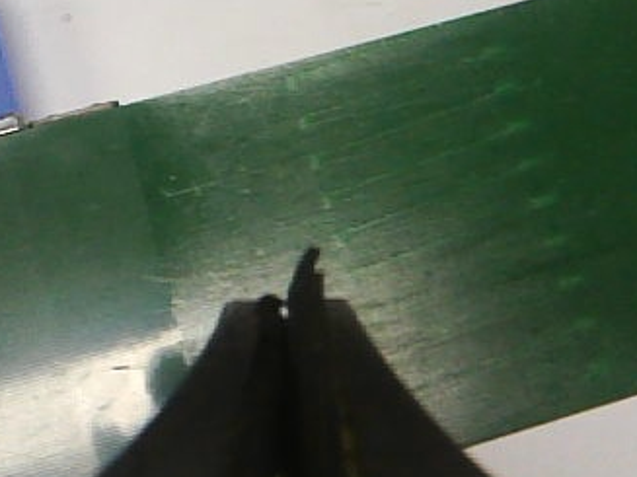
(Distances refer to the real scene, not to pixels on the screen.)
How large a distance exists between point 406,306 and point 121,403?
0.10 meters

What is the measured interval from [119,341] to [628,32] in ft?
0.71

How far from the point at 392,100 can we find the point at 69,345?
0.14m

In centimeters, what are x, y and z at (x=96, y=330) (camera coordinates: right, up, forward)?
(-7.5, -3.1, 32.6)

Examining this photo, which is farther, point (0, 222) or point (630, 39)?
point (630, 39)

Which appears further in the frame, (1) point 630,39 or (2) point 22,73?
(2) point 22,73

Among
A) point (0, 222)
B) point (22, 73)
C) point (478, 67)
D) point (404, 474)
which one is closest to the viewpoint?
point (404, 474)

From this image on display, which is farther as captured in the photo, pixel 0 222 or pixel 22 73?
pixel 22 73

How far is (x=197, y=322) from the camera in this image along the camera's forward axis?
0.33 meters

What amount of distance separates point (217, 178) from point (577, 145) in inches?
5.14

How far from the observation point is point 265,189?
33.7 cm

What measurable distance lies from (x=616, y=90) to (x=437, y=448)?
29.4 centimetres

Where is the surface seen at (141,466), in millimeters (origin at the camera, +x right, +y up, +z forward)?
(-14, -18, 79)

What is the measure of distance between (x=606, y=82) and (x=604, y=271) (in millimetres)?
69

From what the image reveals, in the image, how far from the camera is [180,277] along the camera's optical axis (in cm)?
33.1

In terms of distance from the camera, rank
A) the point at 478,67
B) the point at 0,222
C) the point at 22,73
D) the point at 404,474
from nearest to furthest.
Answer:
the point at 404,474, the point at 0,222, the point at 478,67, the point at 22,73

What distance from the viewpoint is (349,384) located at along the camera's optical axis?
0.314 feet

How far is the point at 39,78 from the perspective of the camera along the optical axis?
1.317 ft

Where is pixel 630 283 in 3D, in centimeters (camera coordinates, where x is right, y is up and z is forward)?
(10.9, -1.5, 34.3)

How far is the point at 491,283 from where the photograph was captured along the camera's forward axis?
0.34 m

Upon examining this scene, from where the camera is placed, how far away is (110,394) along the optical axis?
1.061ft

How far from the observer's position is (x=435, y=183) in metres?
0.34

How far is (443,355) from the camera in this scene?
13.20 inches
